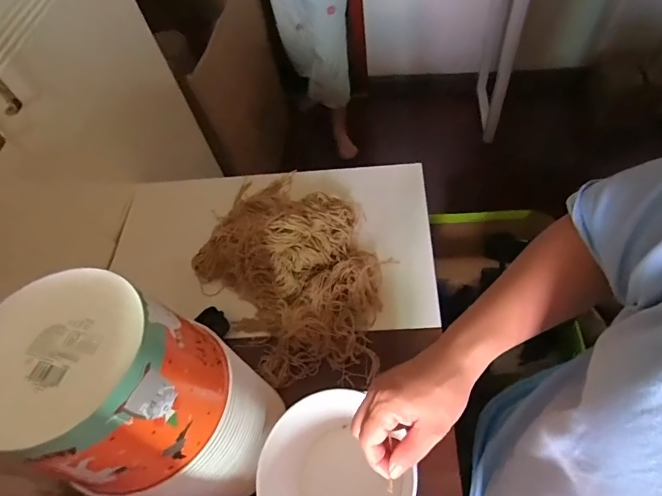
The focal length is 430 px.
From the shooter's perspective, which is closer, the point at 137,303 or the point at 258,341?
the point at 137,303

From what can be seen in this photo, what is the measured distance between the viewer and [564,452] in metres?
0.27

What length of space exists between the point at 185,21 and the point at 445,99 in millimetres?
1087

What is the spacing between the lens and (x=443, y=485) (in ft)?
1.74

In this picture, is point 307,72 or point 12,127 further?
point 307,72

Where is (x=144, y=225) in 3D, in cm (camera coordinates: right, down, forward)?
(-34.6, -4.4, 84.2)

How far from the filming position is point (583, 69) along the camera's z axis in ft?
7.45

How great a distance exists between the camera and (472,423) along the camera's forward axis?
61.7 cm

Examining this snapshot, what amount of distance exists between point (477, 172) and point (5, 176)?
1.91 metres

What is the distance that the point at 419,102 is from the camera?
75.73 inches

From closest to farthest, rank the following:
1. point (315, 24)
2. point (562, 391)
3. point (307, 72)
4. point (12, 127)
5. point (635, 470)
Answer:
point (635, 470) → point (562, 391) → point (12, 127) → point (315, 24) → point (307, 72)

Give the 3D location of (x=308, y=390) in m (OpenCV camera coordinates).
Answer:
(-0.029, 0.206, 0.623)

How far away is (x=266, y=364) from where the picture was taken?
65.0cm

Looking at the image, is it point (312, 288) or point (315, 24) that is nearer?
point (312, 288)

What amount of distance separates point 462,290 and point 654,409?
2.173 feet

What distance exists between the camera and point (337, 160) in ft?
6.64

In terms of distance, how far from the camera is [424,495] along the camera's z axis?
20.90 inches

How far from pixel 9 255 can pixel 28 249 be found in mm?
27

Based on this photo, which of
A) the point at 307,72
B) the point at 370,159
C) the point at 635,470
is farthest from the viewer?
the point at 370,159

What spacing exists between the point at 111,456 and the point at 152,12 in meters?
1.63

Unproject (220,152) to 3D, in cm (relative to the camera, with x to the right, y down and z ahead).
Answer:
(-32.6, -29.0, 132.6)

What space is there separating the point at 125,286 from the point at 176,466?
0.536 ft

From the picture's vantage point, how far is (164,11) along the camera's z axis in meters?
1.55
